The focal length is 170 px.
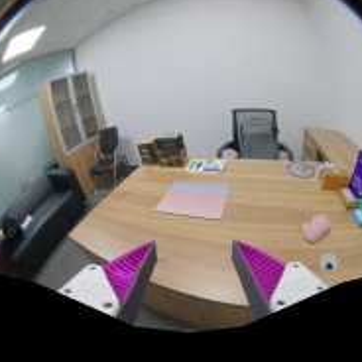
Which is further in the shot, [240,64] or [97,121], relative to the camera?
[97,121]

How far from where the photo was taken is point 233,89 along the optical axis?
1642 mm

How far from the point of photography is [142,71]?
1.909 m

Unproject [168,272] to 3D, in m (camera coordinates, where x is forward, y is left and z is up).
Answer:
(0.422, 0.037, -0.249)

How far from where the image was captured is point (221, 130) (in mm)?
1956

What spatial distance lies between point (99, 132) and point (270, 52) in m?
2.646

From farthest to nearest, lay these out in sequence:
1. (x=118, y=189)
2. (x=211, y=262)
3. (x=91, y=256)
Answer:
(x=118, y=189) → (x=91, y=256) → (x=211, y=262)

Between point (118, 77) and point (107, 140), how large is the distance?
38.28 inches

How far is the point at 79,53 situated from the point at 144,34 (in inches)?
60.56

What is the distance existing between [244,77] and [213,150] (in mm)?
989

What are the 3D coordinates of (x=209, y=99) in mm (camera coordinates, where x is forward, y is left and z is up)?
(1809, -321, 940)

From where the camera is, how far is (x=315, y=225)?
0.377 m

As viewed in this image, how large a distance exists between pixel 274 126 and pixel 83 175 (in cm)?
246.6

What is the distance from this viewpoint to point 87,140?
2.269 m

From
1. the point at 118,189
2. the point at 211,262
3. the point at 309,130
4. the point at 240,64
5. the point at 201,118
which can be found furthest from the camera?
the point at 201,118

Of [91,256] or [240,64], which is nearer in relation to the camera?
[91,256]

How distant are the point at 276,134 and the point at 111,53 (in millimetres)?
2490

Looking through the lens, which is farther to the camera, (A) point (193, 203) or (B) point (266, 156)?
(B) point (266, 156)

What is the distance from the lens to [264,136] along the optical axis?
128.6 centimetres

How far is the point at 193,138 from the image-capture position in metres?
2.159

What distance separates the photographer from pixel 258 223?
50.7cm

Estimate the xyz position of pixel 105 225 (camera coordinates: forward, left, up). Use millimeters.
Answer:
(637, 309, -180)

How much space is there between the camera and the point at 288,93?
1.392 metres
